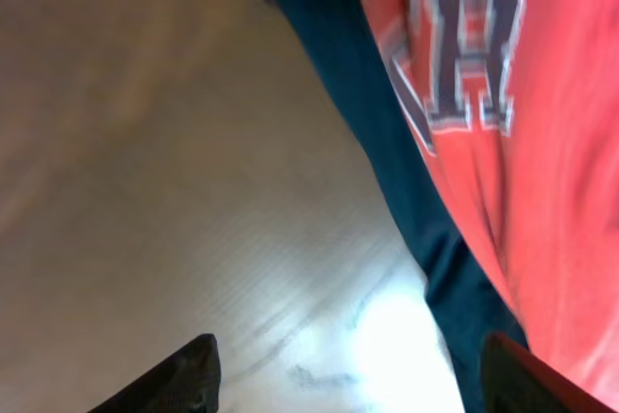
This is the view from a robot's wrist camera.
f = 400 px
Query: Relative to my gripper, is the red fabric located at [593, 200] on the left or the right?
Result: right
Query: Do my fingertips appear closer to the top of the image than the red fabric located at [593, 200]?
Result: no
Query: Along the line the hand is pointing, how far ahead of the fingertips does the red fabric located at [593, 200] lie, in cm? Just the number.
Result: 7.0
